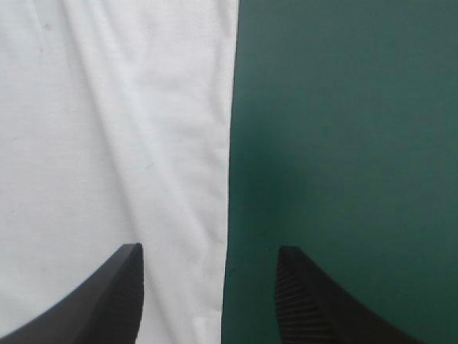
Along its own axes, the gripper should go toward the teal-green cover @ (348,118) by 3.3 inches to the right and 0.8 inches up.
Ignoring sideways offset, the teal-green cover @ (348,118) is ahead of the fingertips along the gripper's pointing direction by 4.9 inches.
